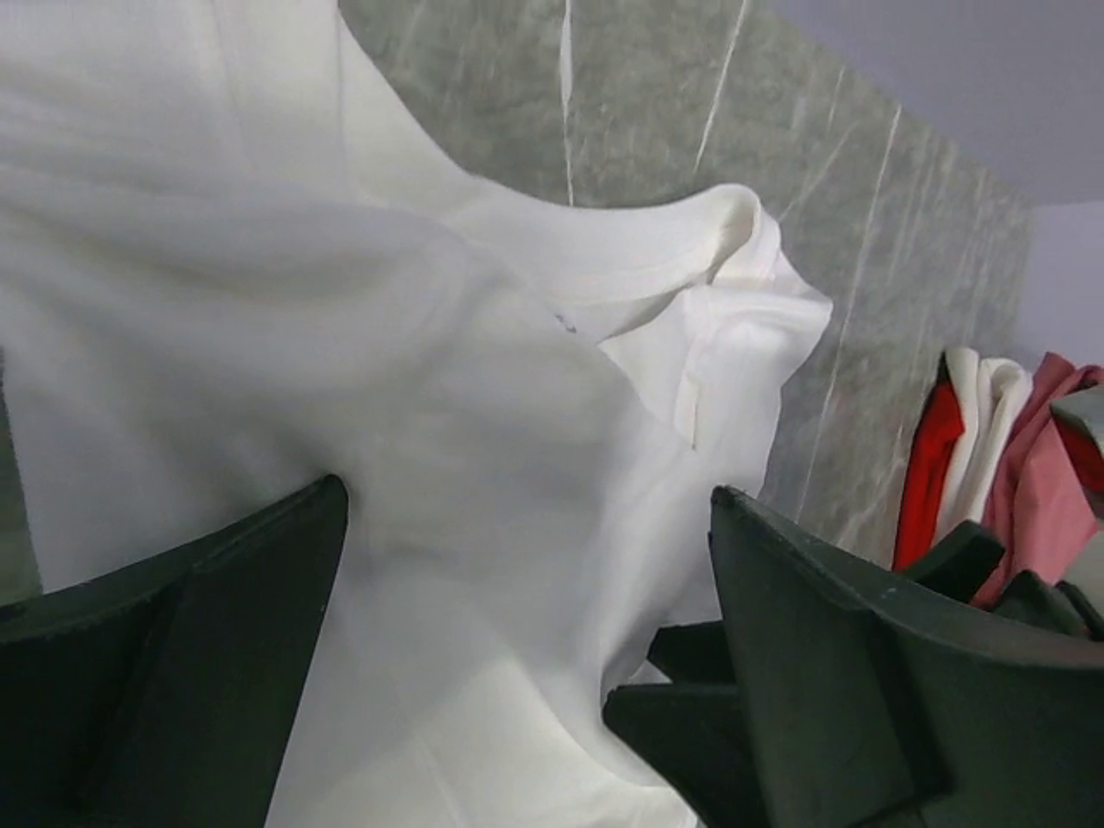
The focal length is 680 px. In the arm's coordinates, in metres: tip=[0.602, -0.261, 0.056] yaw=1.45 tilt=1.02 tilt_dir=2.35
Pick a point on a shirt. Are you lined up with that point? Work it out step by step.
Shirt: at (432, 380)
Spot straight below the gripper: (449, 477)
Gap right in the picture ≈ -0.007 m
Gap up in the picture ≈ 0.024 m
Picture right, in the arm's axes = (cos(yaw), sin(yaw)) = (cos(1.45), sin(1.45)) = (0.121, 0.993)
Picture up, in the arm's axes = (-sin(yaw), cos(yaw)) = (-0.993, 0.121)
Move = gap right × picture right + gap up × picture up = -0.007 × (0.121, 0.993) + 0.024 × (-0.993, 0.121) = (-0.025, -0.004) m
Goal = tip + move = (0.602, -0.261) + (-0.025, -0.004) = (0.577, -0.265) m
Length of the move = √((-0.025)² + (-0.004)²) = 0.025 m
Lined up (within 0.02 m)? 0.025 ≥ 0.02, so no
